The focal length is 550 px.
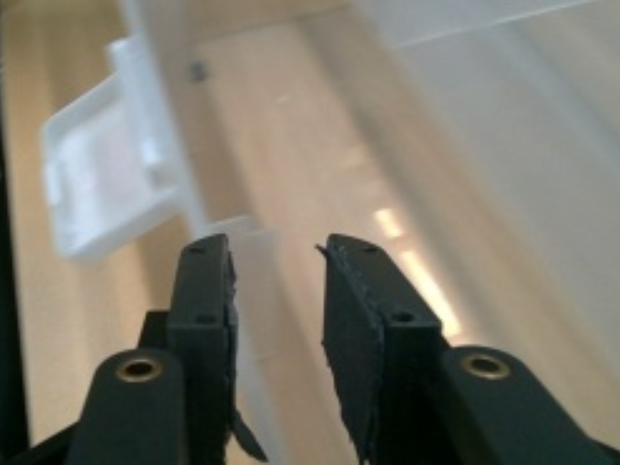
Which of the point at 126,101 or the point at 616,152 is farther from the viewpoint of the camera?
the point at 616,152

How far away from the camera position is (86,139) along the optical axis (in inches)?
7.82

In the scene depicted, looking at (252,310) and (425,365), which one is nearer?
(425,365)

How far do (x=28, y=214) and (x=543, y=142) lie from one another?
26.8 centimetres

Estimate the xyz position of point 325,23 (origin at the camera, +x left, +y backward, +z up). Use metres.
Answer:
(-0.008, -0.352, 0.132)

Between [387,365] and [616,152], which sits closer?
[387,365]

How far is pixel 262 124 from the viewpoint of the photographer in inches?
11.86

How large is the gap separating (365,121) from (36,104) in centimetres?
19.2

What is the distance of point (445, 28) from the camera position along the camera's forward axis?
353 millimetres

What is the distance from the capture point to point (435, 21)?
35.7 centimetres

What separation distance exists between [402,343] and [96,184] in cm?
14.8

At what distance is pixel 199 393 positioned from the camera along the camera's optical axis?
0.074 metres

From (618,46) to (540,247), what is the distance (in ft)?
0.525

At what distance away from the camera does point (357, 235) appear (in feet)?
0.866

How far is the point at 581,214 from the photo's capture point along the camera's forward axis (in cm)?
27.6

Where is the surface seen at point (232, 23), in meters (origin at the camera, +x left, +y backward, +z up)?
(0.051, -0.350, 0.134)

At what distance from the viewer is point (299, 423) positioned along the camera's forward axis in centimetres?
21.3
